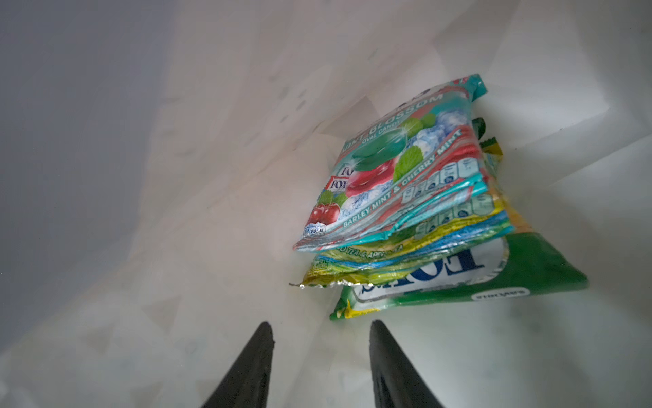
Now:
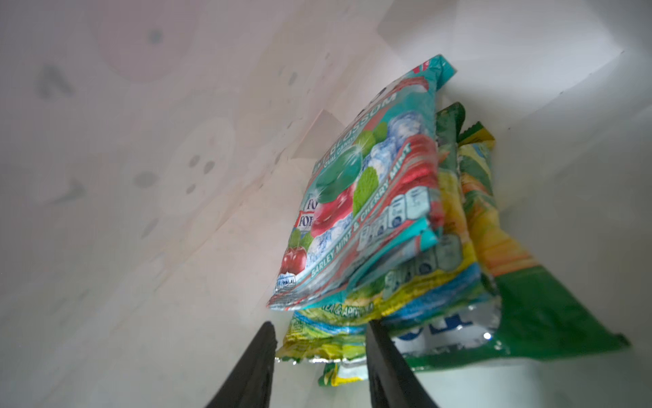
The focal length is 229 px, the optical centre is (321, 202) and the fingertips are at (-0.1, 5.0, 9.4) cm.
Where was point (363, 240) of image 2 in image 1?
[408, 196]
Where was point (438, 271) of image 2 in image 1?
[473, 215]
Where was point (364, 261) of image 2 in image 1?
[413, 208]
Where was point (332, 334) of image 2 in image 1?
[358, 269]
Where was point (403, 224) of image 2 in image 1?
[456, 180]
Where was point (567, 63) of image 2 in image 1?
[571, 106]
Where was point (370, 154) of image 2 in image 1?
[416, 136]
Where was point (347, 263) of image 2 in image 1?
[391, 212]
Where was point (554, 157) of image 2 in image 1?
[549, 176]
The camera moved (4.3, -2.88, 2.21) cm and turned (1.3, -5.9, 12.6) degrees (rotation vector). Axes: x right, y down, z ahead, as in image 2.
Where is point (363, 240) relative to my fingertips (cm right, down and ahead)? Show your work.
Same point in image 1: (408, 196)
Lens distortion: small
Corrected for the turn = (408, 196) rotated by (-1.3, 5.9, -12.6) degrees = (433, 179)
Parallax in x = 433 - 363 = 70 px
Pixels from centre = 433 - 321 = 112 px
Depth = (focal length * move right - pixels from centre * move ahead) / parallax = (229 * 4.3 - 112 * 2.21) / 70 = (984.7 - 247.52) / 70 = 737.18 / 70 = 10.5 cm
Right of the camera = (x - centre x) * depth / focal length = (363 - 321) * 10.5 / 229 = 1.9 cm
Down from the camera = (y - centre y) * depth / focal length = (240 - 202) * 10.5 / 229 = 1.7 cm
Offset = (right, down, depth) - fingertips = (1.9, 1.7, 10.5) - (-0.1, 5.0, 9.4) = (2.0, -3.3, 1.1) cm
Between the fingers? no
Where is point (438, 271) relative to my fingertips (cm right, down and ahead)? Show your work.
Same point in image 1: (473, 215)
Lens distortion: small
Corrected for the turn = (473, 215) rotated by (-1.3, 5.9, -12.6) degrees = (509, 183)
Parallax in y = 183 - 271 = -88 px
Pixels from centre = 183 - 202 = -19 px
Depth = (focal length * move down - pixels from centre * move ahead) / parallax = (229 * (-2.88) - (-19) * 2.21) / (-88) = (-659.52 - (-41.99)) / (-88) = -617.53 / (-88) = 7.0 cm
Right of the camera = (x - centre x) * depth / focal length = (438 - 321) * 7.0 / 229 = 3.6 cm
Down from the camera = (y - centre y) * depth / focal length = (271 - 202) * 7.0 / 229 = 2.1 cm
Offset = (right, down, depth) - fingertips = (3.6, 2.1, 7.0) - (-0.1, 5.0, 9.4) = (3.7, -2.9, -2.4) cm
Between the fingers? no
